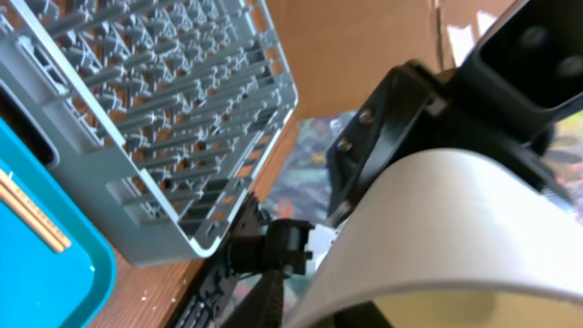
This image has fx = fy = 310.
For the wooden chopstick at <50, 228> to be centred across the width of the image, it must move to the right.
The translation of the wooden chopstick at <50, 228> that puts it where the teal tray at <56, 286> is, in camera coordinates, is 0 cm right, 6 cm down and 0 cm forward.
